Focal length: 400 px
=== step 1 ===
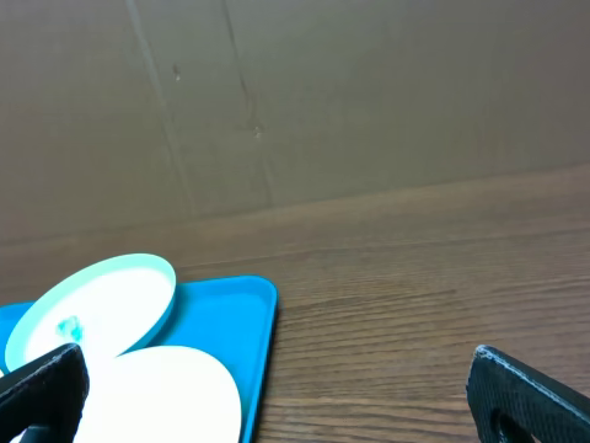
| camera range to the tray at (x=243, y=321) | 0.40 meters. |
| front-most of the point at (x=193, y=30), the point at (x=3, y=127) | The point at (x=193, y=30). |
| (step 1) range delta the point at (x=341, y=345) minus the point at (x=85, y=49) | -0.23 meters. |
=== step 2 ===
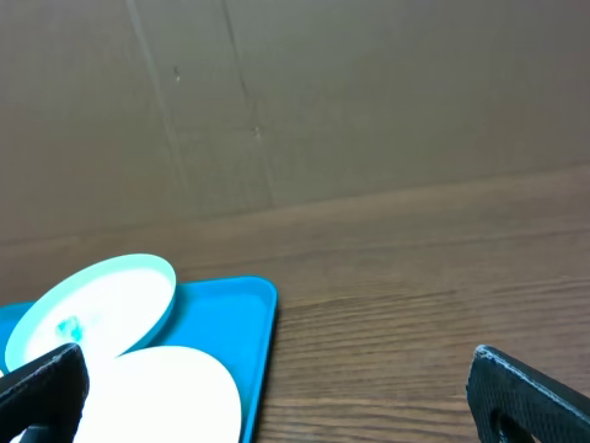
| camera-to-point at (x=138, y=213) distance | 0.70 meters. |
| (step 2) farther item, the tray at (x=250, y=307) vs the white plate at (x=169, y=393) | The tray. |
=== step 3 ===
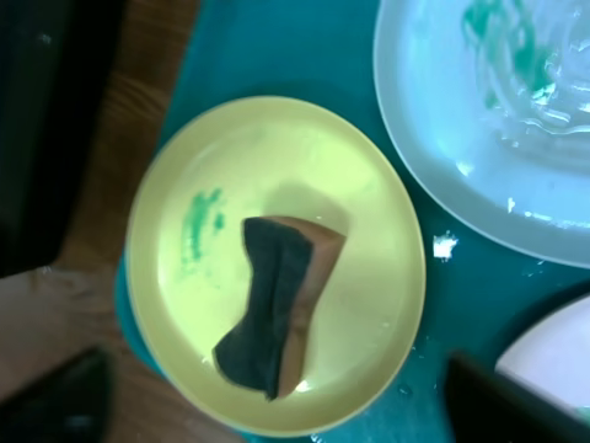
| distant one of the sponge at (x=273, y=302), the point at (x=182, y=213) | The point at (x=182, y=213). |
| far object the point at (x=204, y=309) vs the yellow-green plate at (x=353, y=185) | The point at (x=204, y=309). |
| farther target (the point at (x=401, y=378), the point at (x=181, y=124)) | The point at (x=181, y=124). |
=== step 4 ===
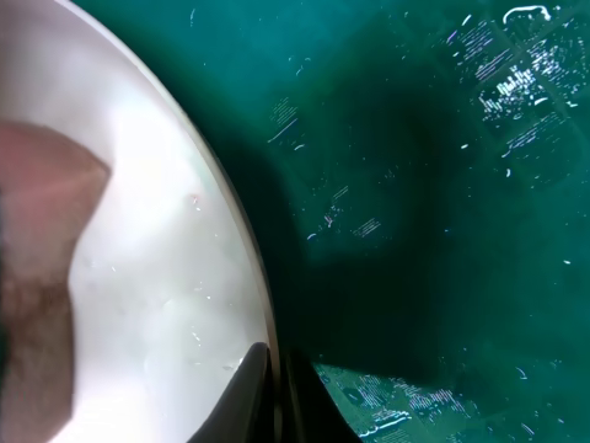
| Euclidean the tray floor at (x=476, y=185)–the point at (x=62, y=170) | 0.10 meters. |
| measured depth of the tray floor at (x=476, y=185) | 0.09 meters. |
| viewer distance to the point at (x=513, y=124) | 0.08 meters. |
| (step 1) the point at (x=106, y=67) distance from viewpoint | 0.59 meters. |
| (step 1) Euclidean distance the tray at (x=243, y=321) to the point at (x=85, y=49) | 0.48 meters. |
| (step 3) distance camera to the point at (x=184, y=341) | 0.26 meters. |
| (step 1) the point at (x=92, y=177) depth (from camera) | 0.68 meters. |
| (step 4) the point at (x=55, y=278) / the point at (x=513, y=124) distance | 0.12 meters. |
